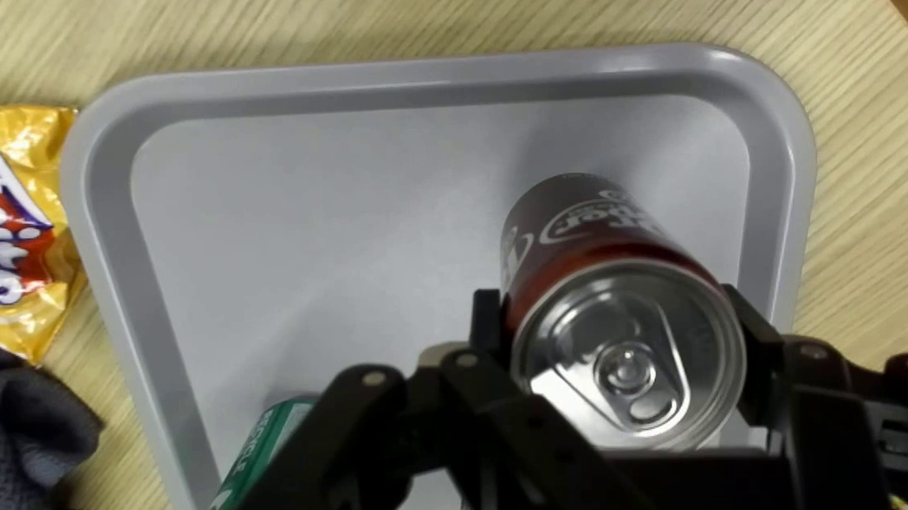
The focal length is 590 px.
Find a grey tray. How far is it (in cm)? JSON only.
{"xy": [290, 195], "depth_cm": 26.3}
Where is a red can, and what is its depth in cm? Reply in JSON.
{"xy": [621, 322], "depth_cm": 13.7}
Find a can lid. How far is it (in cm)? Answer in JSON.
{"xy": [628, 354], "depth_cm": 13.7}
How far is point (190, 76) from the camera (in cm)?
23.5
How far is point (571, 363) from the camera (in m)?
0.139
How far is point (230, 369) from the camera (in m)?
0.300
